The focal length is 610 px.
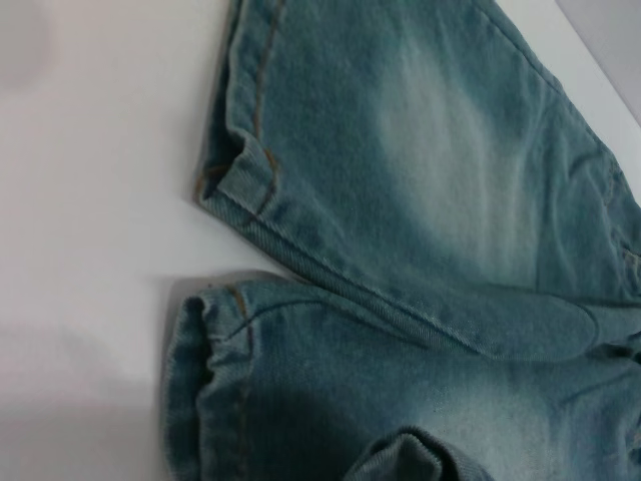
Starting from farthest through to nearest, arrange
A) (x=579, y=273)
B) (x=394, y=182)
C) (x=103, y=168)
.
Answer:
1. (x=579, y=273)
2. (x=394, y=182)
3. (x=103, y=168)

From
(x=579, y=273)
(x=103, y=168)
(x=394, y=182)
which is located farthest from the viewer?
(x=579, y=273)

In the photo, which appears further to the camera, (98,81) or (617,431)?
(617,431)

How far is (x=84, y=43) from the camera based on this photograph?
16.7 cm

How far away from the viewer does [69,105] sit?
0.531 feet

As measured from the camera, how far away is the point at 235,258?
19.8cm

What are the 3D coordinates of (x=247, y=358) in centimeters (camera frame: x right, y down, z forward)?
(-2.0, 3.6, 18.8)

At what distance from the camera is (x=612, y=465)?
1.347 ft

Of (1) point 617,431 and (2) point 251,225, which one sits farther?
(1) point 617,431

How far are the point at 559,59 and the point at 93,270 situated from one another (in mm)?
409

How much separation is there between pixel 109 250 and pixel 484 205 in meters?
0.219

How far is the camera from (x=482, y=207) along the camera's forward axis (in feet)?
1.066

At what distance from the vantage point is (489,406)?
11.96 inches

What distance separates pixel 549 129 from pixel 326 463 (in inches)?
11.21

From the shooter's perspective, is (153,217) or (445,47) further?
(445,47)

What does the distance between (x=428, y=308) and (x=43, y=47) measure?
15.7 centimetres

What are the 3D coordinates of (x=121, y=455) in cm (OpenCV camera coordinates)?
(-5.0, 5.6, 16.1)

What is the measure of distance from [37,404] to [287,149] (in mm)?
112

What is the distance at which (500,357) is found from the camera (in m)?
0.271

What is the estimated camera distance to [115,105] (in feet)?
0.564

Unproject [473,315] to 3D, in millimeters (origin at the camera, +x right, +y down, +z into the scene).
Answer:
(66, 30, 256)

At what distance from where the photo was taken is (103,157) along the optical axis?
16.7 cm

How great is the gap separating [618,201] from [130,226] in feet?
1.417
